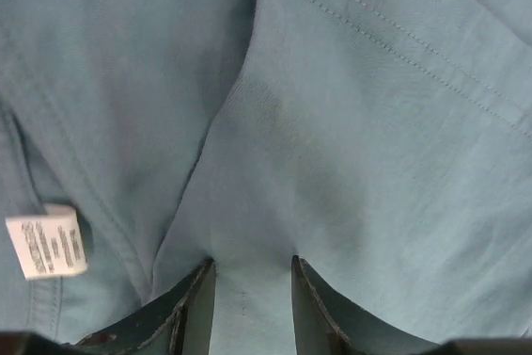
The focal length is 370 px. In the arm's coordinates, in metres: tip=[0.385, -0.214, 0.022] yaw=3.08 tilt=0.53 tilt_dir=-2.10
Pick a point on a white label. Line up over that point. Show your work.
White label: pixel (48, 245)
Where the gripper would land: (250, 267)
Error right in the image: about -0.072 m
Error up in the image: about 0.019 m
Image right, in the arm's axes = (cos(yaw), sin(yaw)) = (cos(3.08), sin(3.08)) = (-0.998, 0.062)
Image up, in the arm's axes = (-sin(yaw), cos(yaw)) = (-0.062, -0.998)
Move = error right * image right + error up * image up = -0.072 * (-0.998, 0.062) + 0.019 * (-0.062, -0.998) = (0.071, -0.023) m
Goal = tip + move = (0.385, -0.214) + (0.071, -0.023) = (0.456, -0.237) m
Distance to move = sqrt(0.071^2 + (-0.023)^2) = 0.075 m
Lined up already (within 0.02 m)? 0.075 >= 0.02, so no
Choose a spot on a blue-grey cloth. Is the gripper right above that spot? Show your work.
Blue-grey cloth: pixel (364, 136)
Where the gripper would land: (250, 267)
Error right in the image: about 0.045 m
Error up in the image: about 0.051 m
Image right, in the arm's axes = (cos(yaw), sin(yaw)) = (cos(3.08), sin(3.08)) = (-0.998, 0.062)
Image up, in the arm's axes = (-sin(yaw), cos(yaw)) = (-0.062, -0.998)
Move = error right * image right + error up * image up = 0.045 * (-0.998, 0.062) + 0.051 * (-0.062, -0.998) = (-0.048, -0.048) m
Goal = tip + move = (0.385, -0.214) + (-0.048, -0.048) = (0.337, -0.262) m
Distance to move = sqrt((-0.048)^2 + (-0.048)^2) = 0.068 m
Lined up (within 0.02 m)? 0.068 >= 0.02, so no
